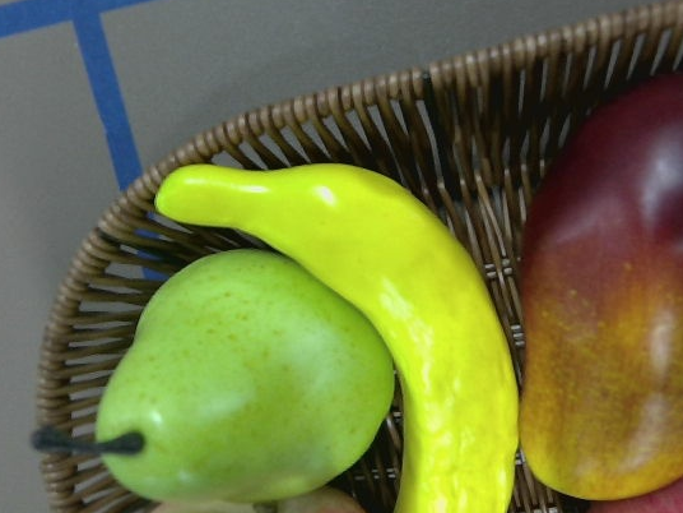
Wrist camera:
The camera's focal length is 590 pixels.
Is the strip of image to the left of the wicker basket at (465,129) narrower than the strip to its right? no
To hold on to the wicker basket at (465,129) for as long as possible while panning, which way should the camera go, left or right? right
